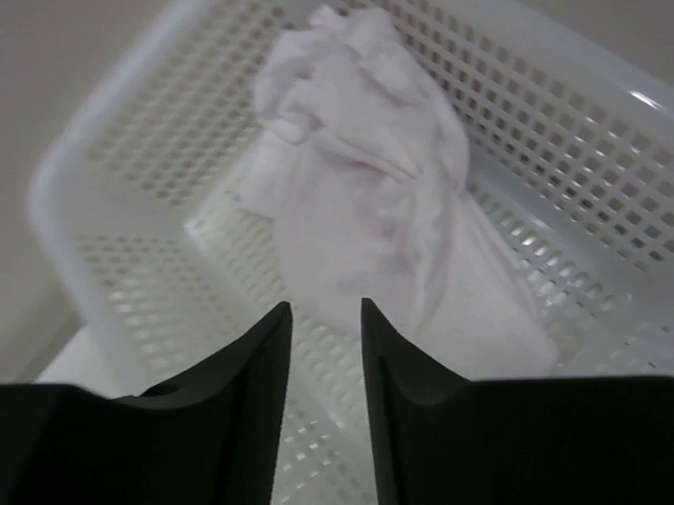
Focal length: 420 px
Judging by eye, the spot at (534, 140) is twenty-one centimetres from the camera.
Weighing the spot at (436, 176) against the spot at (601, 157) for camera distance, the nearer is the spot at (601, 157).
A straight line from the spot at (601, 157) to the spot at (229, 83) would be twenty-four centimetres long.
